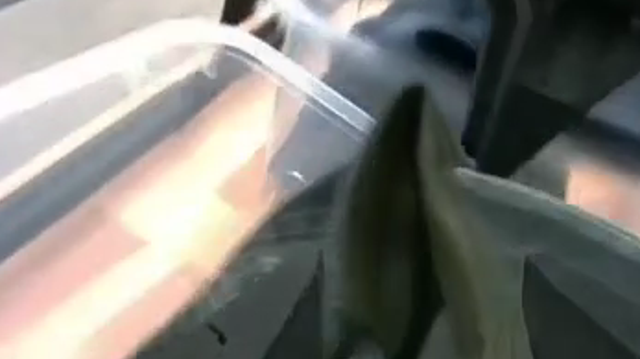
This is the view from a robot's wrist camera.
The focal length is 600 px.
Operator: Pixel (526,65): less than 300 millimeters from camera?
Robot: Yes
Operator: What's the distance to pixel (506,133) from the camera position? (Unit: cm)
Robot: About 19.6 centimeters from the camera.
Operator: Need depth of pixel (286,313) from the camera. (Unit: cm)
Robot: 7.9 centimeters, roughly.
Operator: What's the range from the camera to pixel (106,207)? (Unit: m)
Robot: Close to 0.371 meters.
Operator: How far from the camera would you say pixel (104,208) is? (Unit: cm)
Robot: 37.0 centimeters from the camera.
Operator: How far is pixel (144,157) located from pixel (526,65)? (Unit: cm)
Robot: 28.3 centimeters
